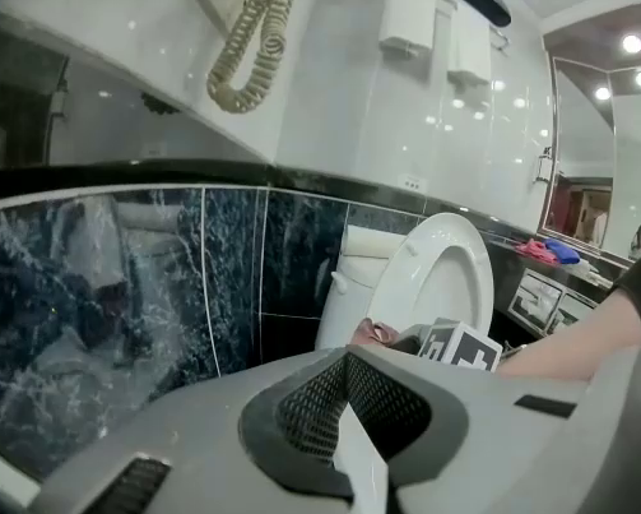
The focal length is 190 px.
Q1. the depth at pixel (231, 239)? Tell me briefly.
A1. The distance between the lens and pixel (231, 239) is 299 millimeters.

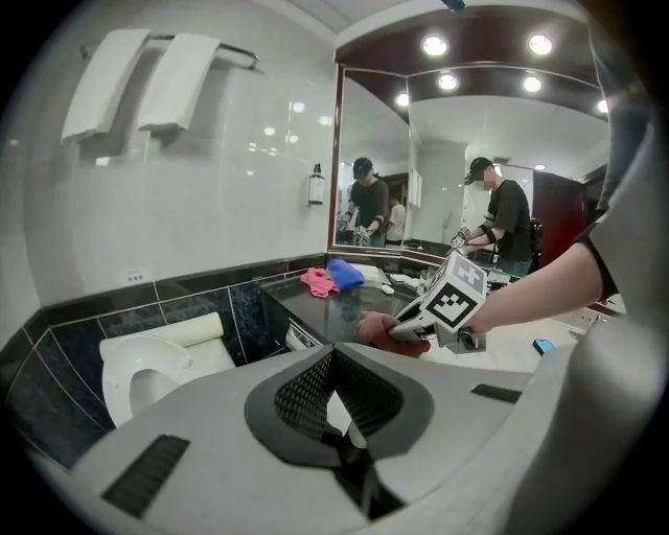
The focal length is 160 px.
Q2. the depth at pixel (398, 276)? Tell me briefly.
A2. The distance between the lens and pixel (398, 276) is 757 millimeters.

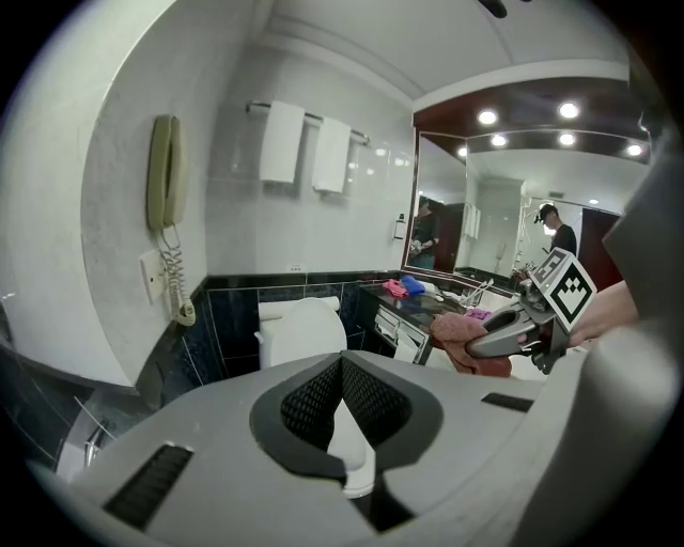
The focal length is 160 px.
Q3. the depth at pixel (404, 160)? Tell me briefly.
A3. The distance between the lens and pixel (404, 160) is 912 millimeters.

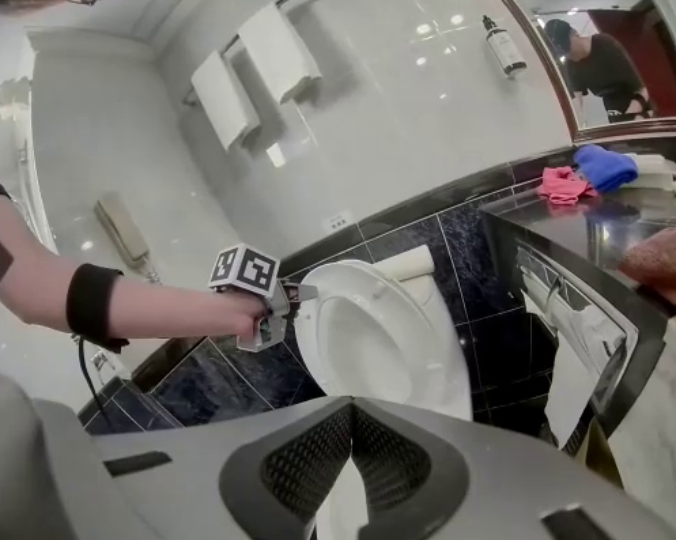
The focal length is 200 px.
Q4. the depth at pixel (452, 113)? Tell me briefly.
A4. The distance between the lens and pixel (452, 113) is 429 millimeters.

